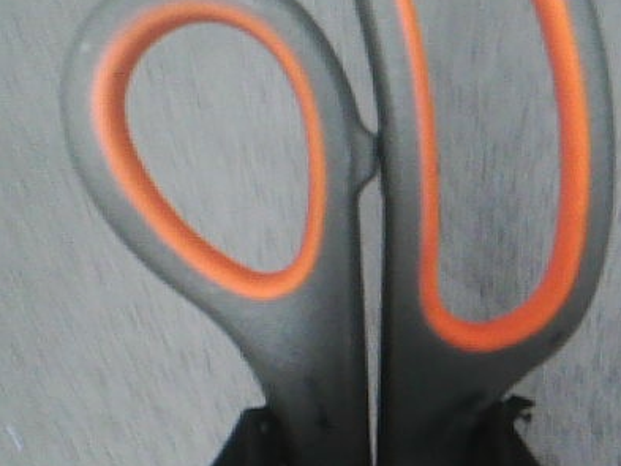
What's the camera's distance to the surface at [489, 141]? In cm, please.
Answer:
The camera is separated from the surface at [489, 141] by 33.2 cm.
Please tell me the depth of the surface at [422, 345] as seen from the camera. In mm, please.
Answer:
The surface at [422, 345] lies at roughly 117 mm from the camera.
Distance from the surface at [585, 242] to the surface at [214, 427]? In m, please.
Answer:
The distance of the surface at [214, 427] from the surface at [585, 242] is about 0.279 m.
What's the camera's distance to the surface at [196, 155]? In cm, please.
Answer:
The surface at [196, 155] is at a depth of 39.9 cm.
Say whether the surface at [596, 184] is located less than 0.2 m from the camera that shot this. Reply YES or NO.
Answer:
YES
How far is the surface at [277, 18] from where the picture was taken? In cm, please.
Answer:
From the lens, the surface at [277, 18] is about 11.2 cm away.
